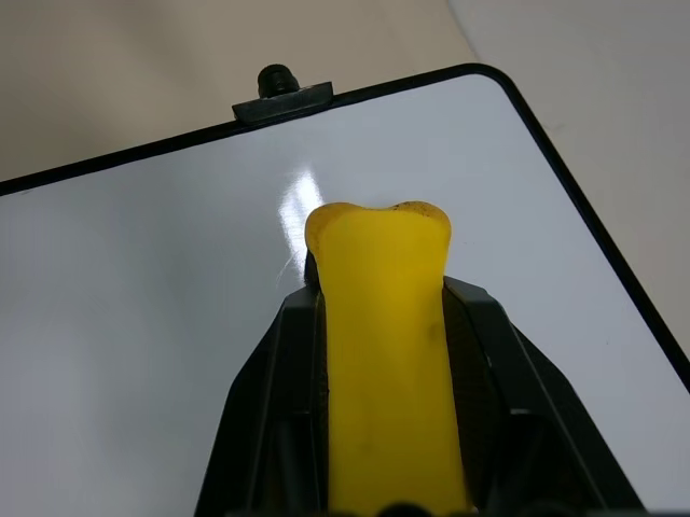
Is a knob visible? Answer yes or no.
Yes
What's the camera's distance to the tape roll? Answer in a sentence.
The camera can't see the tape roll from here.
